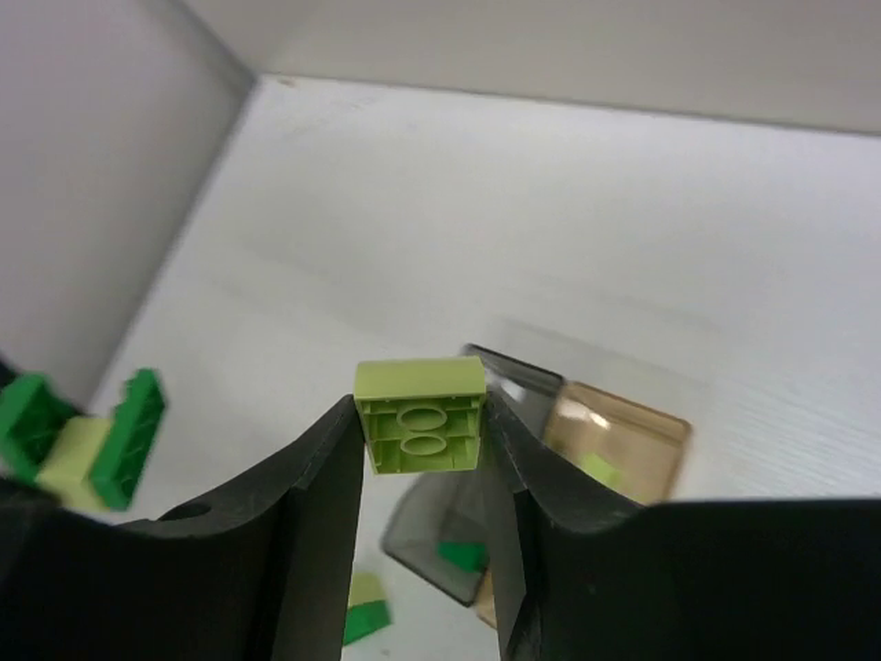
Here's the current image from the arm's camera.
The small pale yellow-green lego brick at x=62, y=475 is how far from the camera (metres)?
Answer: 0.233 m
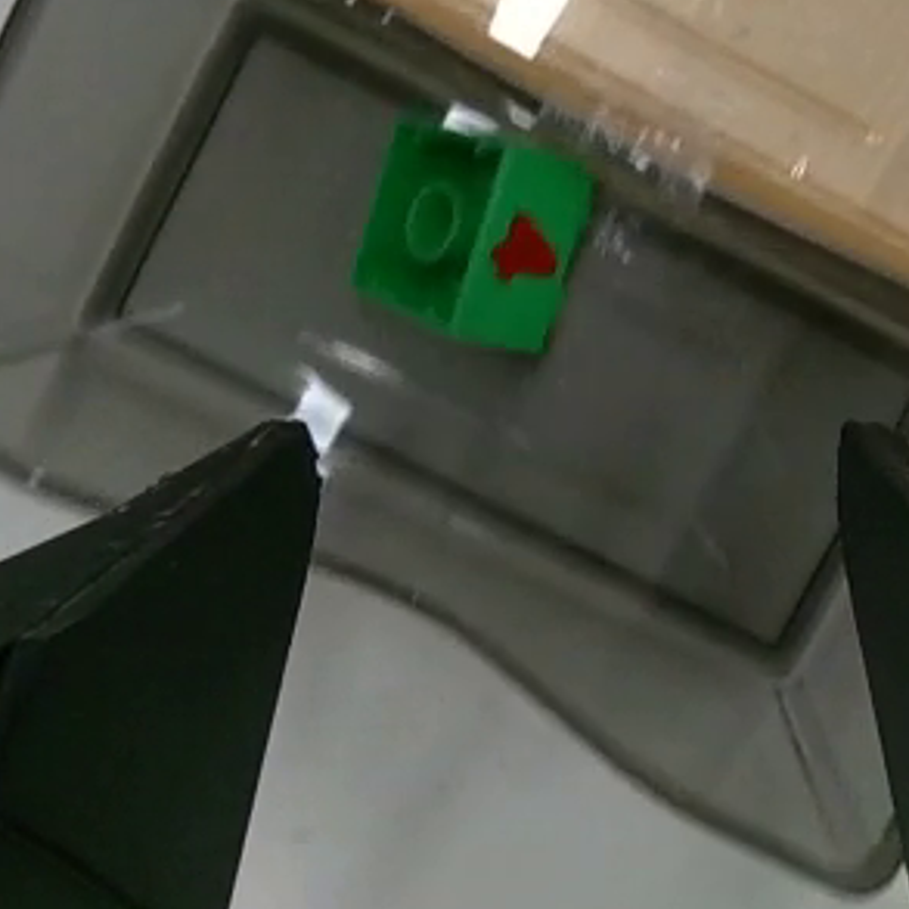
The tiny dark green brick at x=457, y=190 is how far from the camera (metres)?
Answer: 0.200 m
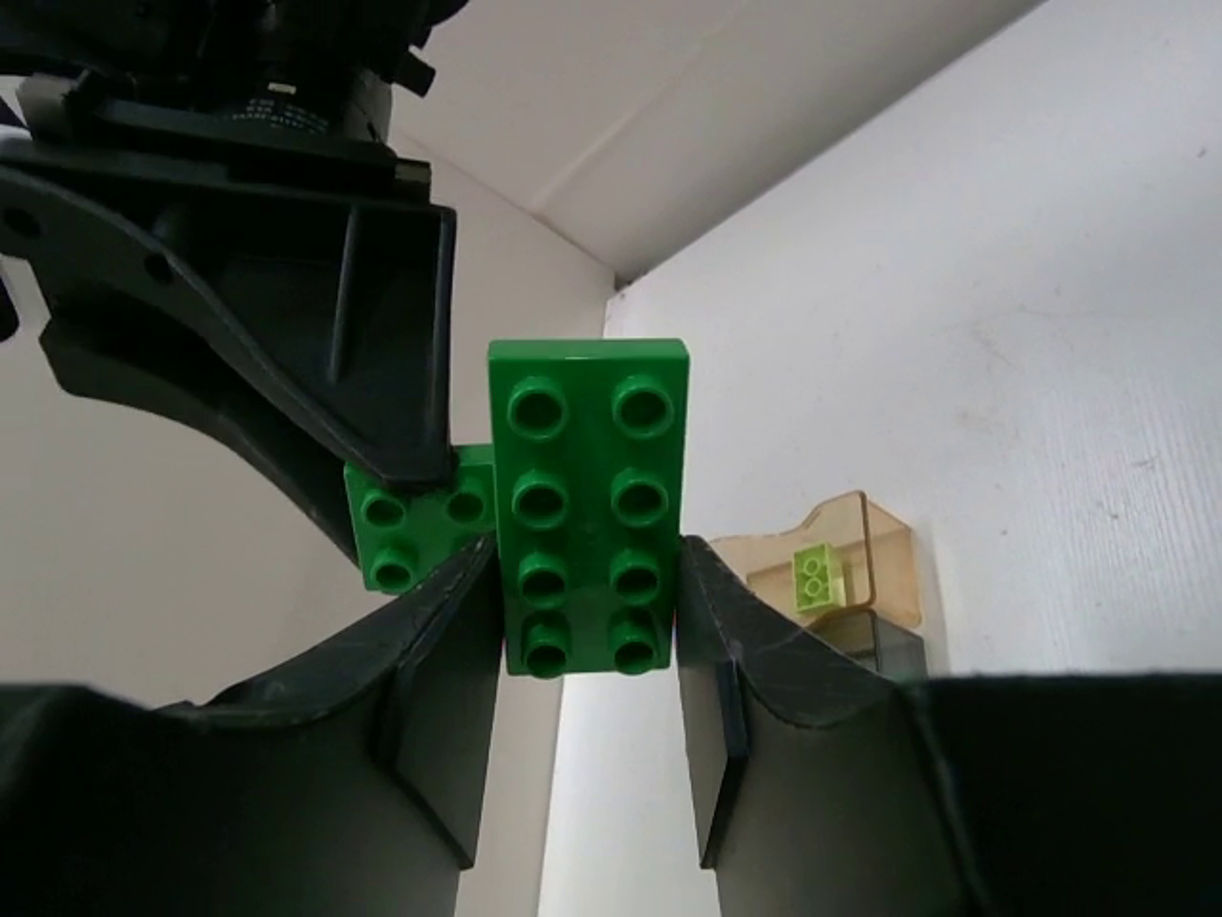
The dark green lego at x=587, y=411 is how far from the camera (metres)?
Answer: 0.117 m
